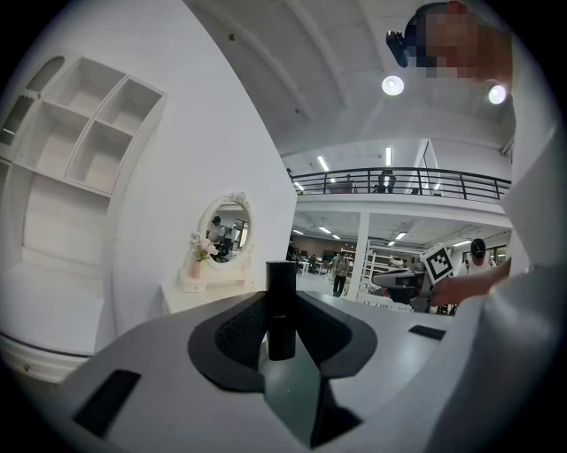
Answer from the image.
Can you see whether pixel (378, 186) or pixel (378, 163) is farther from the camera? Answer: Pixel (378, 163).
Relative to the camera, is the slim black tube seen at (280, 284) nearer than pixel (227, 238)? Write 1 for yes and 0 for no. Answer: 1
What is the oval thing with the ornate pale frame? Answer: A mirror
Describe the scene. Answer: A gripper holds a dark upright object in a large, bright indoor space with white walls. White shelving and a white dressing table are on the left, while a person with a blurred face leans in from the right. Behind them are more people, work areas and an upper level with a railing.
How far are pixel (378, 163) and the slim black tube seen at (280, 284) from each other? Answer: About 6.00 m.
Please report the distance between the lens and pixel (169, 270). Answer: About 0.77 m.
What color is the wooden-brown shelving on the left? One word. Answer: White
